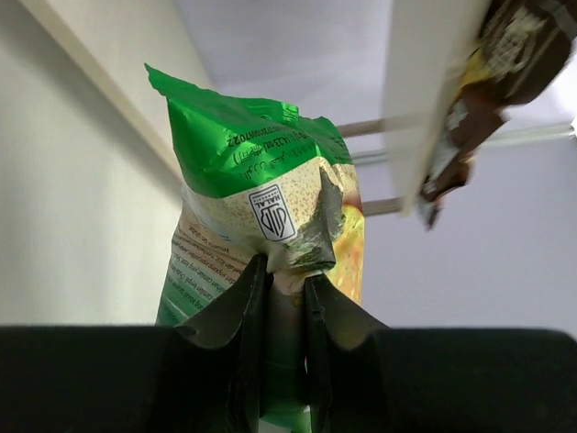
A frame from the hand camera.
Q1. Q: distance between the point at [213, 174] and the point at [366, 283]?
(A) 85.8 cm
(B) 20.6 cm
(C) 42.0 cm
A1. (A) 85.8 cm

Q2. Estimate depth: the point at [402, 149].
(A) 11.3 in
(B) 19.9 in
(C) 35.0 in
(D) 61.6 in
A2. (B) 19.9 in

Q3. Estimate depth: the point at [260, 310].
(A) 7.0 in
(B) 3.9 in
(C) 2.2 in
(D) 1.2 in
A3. (B) 3.9 in

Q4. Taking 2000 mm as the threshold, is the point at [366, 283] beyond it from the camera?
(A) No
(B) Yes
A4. (A) No

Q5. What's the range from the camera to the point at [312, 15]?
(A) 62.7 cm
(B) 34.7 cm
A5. (A) 62.7 cm

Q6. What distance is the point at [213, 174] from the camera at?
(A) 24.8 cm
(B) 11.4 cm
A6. (B) 11.4 cm

